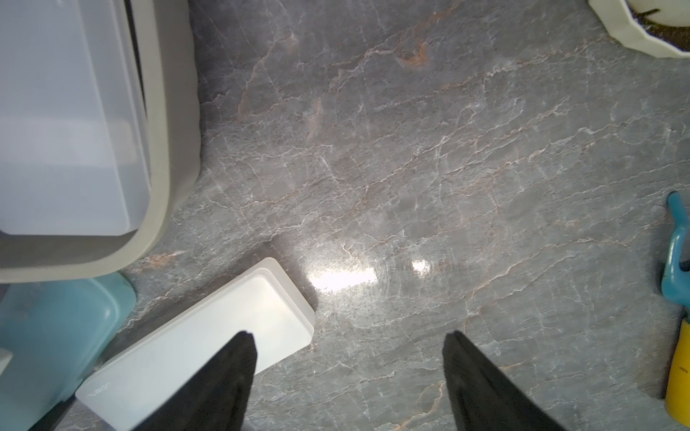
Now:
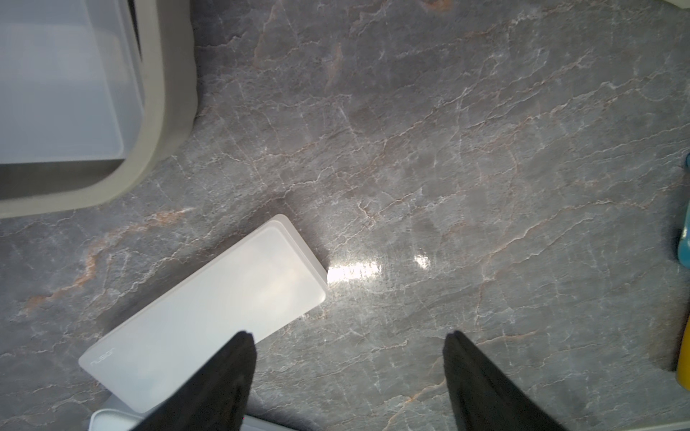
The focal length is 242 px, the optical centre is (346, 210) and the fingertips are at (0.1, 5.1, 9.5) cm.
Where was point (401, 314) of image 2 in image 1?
[387, 347]
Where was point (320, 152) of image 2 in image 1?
[304, 198]
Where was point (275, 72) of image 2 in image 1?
[259, 126]
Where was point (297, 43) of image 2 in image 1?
[278, 99]
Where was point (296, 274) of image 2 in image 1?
[282, 317]
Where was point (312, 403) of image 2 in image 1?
[304, 430]
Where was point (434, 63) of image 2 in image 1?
[412, 114]
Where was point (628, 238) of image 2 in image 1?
[611, 274]
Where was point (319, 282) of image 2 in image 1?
[305, 324]
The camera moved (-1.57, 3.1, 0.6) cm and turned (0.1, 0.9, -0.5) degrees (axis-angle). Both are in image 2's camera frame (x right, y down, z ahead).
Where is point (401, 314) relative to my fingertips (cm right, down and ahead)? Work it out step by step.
In image 1: (387, 347)
Lens distortion: small, but non-square pixels can throw off triangulation
Depth: about 21.5 cm
Right of the camera: about 4.9 cm
Down from the camera: about 8.6 cm
From the fingertips = (right, down, depth) - fingertips = (4.9, 8.6, 21.5) - (0.1, 5.1, 9.5) = (4.8, 3.5, 12.0) cm
Would the fingertips close on that exact spot? no
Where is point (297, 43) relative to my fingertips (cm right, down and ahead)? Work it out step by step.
In image 1: (278, 99)
Lens distortion: small
With the camera's turn undone = (278, 99) rotated by (-0.1, -0.9, 0.5) degrees = (275, 98)
Shift in y = 98 - 43 = 55 px
Pixels from centre = 98 - 210 = -112 px
Depth = (focal length * move down - pixels from centre * move ahead) / shift = (242 * 3.1 - (-112) * 0.6) / 55 = (750.2 - (-67.2)) / 55 = 817.4 / 55 = 14.9 cm
Right of the camera: about -3.0 cm
Down from the camera: about -9.6 cm
From the fingertips = (right, down, depth) - fingertips = (-3.0, -9.6, 14.9) - (0.1, 5.1, 9.5) = (-3.1, -14.7, 5.4) cm
Would the fingertips close on that exact spot? no
